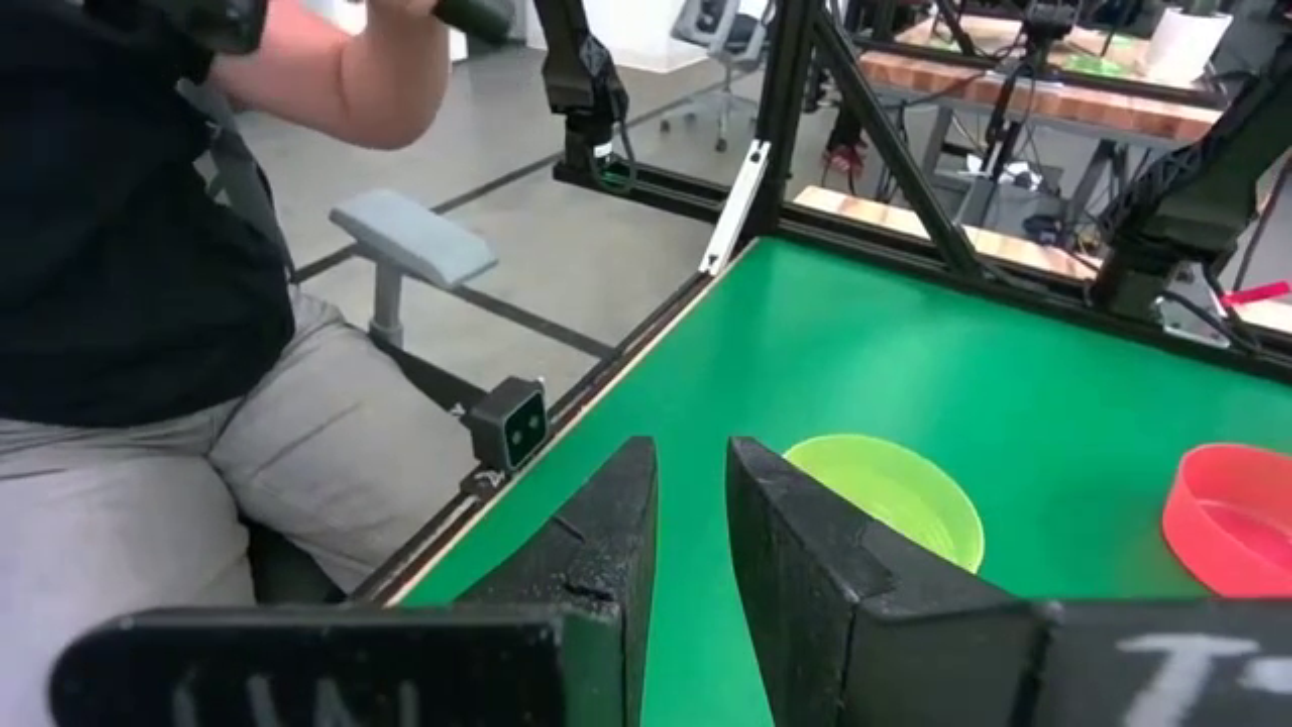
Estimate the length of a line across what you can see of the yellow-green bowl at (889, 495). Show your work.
Actual span ≈ 11.2 cm
Edges: (816, 436), (984, 539)
Apparent span = √((984 - 816)² + (539 - 436)²) = 197 px
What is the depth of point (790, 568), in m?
0.078
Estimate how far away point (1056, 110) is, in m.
1.691
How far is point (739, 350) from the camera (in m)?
0.601
